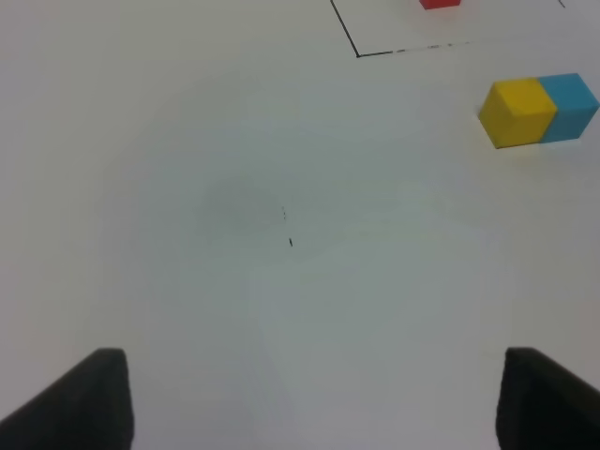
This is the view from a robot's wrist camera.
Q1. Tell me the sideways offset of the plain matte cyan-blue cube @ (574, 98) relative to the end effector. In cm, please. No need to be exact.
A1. 21cm to the right.

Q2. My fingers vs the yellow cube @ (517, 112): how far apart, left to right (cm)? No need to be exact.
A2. 16cm to the right.

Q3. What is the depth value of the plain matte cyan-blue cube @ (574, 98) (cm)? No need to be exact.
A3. 45cm.

